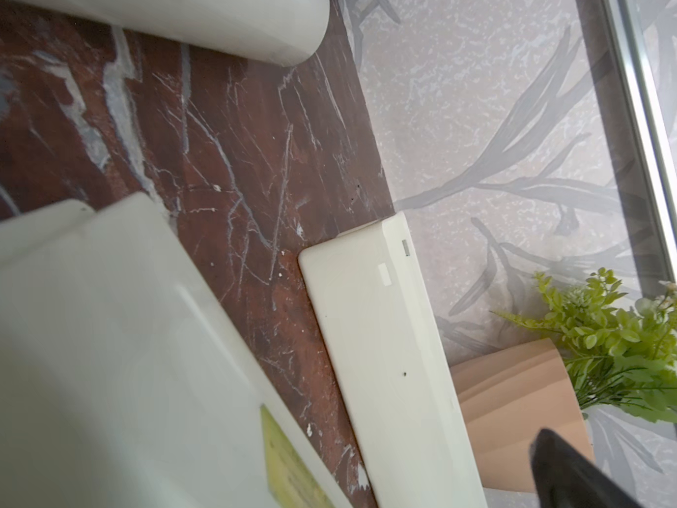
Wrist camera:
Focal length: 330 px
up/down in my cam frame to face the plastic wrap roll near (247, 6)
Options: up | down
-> up
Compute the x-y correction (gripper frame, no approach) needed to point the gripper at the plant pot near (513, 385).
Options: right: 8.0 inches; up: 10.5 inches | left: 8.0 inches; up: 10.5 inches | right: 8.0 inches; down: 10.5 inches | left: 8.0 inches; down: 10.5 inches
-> right: 8.0 inches; down: 10.5 inches
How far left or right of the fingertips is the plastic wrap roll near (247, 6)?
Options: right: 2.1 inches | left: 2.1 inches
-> left: 2.1 inches
